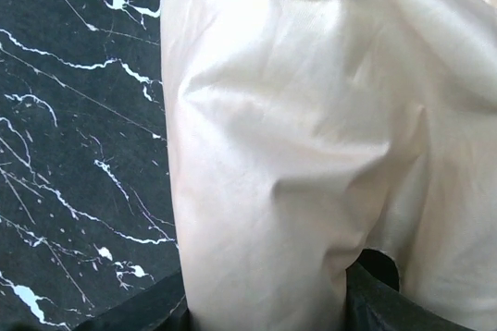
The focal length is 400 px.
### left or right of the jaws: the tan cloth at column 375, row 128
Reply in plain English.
With the gripper as reference, the tan cloth at column 375, row 128 sits to the right.

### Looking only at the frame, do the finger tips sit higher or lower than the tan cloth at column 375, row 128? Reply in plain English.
The finger tips are lower in the frame.

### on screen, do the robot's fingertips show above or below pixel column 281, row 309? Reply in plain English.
In the photo, the robot's fingertips are above pixel column 281, row 309.

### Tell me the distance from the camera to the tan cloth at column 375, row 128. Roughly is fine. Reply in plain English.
The tan cloth at column 375, row 128 sits 9 cm from the camera.

